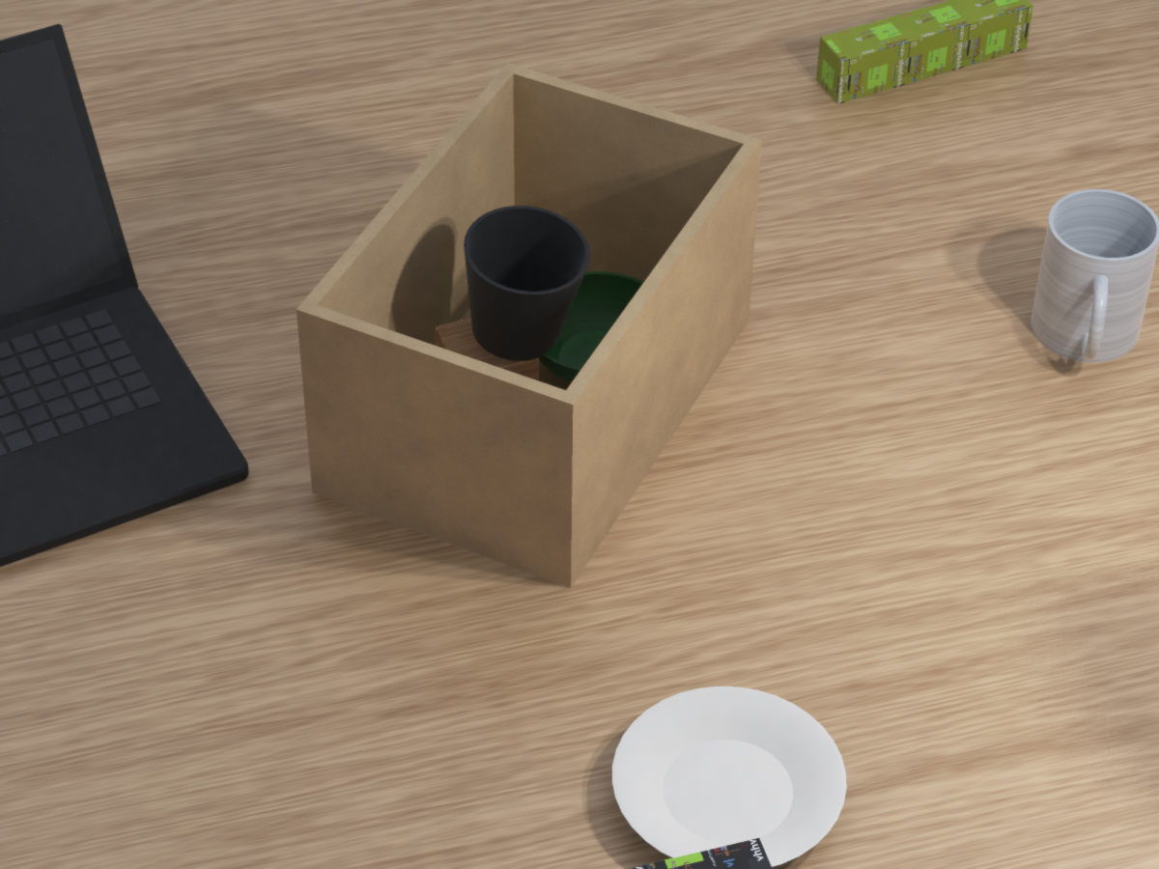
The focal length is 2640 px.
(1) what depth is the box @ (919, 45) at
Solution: Roughly 2.15 meters from the viewpoint.
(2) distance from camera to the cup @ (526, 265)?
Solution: I'd estimate 1.86 meters.
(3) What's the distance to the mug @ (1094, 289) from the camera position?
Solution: It's about 1.87 meters away.
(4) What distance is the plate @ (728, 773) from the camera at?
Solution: Approximately 1.65 meters.
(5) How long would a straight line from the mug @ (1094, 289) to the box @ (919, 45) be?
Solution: roughly 0.37 meters
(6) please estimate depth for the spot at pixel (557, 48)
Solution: It's about 2.21 meters away.
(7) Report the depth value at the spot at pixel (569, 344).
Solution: I'd say 1.93 meters.
